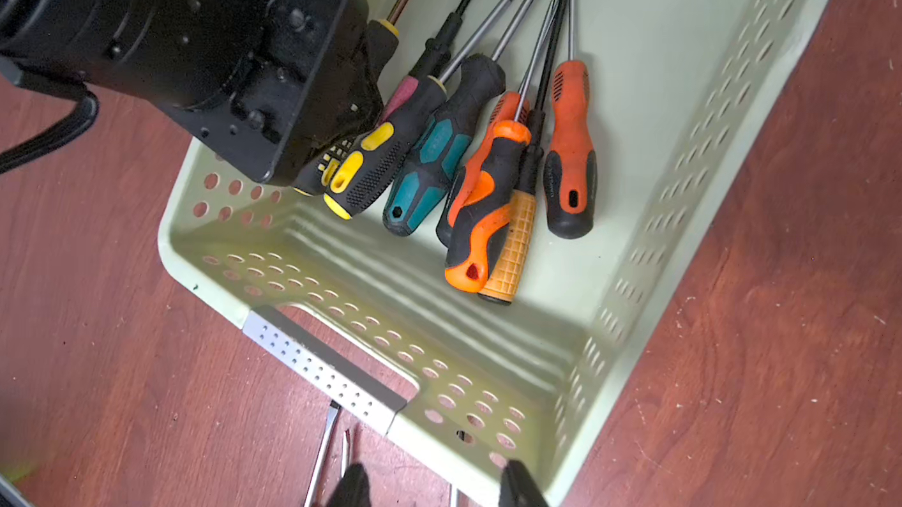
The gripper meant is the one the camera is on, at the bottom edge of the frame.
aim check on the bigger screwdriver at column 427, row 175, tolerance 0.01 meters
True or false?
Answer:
False
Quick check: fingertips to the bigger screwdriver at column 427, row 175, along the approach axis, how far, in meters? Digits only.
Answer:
0.155
